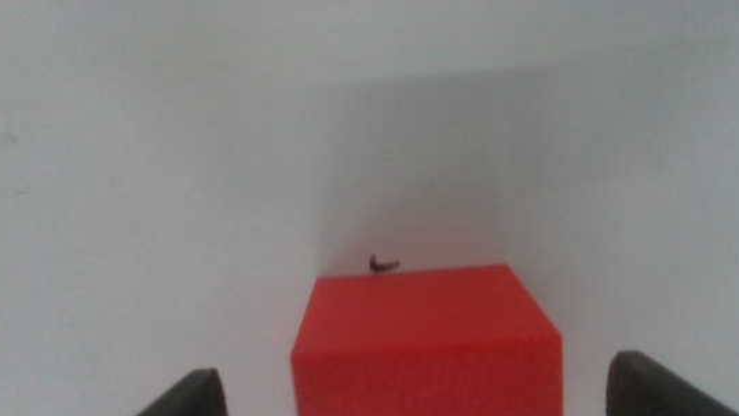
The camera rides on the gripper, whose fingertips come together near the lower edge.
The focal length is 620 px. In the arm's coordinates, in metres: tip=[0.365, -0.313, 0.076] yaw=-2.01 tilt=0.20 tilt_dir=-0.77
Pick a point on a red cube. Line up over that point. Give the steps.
Red cube: at (427, 379)
Where the gripper would land: (431, 400)
Offset right in the picture ~ -0.001 m
Offset up in the picture ~ 0.007 m
Picture right, in the arm's axes = (cos(yaw), sin(yaw)) = (cos(-2.01), sin(-2.01)) = (-0.425, -0.905)
Picture up, in the arm's axes = (-sin(yaw), cos(yaw)) = (0.905, -0.425)
Move = offset right * picture right + offset up * picture up = -0.001 * (-0.425, -0.905) + 0.007 * (0.905, -0.425) = (0.007, -0.002) m
New position = tip + move = (0.365, -0.313) + (0.007, -0.002) = (0.372, -0.315) m
Length of the move = sqrt(0.007**2 + (-0.002)**2) = 0.007 m
Lined up to begin with (within 0.02 m)? 0.007 < 0.02, so yes
